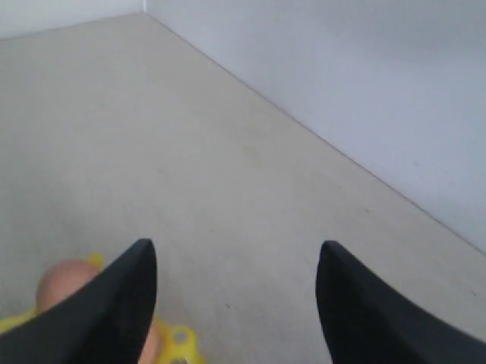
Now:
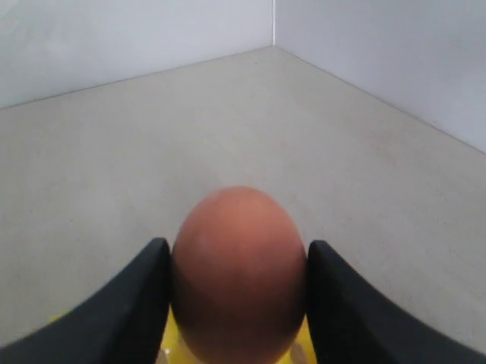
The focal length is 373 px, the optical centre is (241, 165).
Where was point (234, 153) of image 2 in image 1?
[90, 156]
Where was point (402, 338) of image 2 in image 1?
on the gripper
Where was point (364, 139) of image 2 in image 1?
[233, 135]
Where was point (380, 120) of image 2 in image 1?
[249, 110]
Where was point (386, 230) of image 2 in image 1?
[250, 243]
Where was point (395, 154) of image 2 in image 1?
[261, 152]
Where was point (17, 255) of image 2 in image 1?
out of view
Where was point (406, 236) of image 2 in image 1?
[268, 249]
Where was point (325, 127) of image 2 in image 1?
[194, 120]
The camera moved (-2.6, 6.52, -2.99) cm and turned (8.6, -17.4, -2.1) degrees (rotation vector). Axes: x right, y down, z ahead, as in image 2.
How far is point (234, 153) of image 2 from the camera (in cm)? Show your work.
Same point in image 1: (90, 156)
Lens distortion: small
Without the rotation = (90, 156) rotated by (-8.6, 17.4, 2.1) degrees = (210, 208)
Shift in y = 208 - 153 = 55 px
Pixels from centre = 208 - 165 = 43 px
Depth = (focal length * move down - pixels from centre * move ahead) / shift = (373 * 6.52 - 43 * (-2.99)) / 55 = (2431.96 - (-128.57)) / 55 = 2560.53 / 55 = 46.6 cm
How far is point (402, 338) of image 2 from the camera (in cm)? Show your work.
Same point in image 1: it moves with the camera, so can't triangulate
Depth by eye: about 6.8 cm
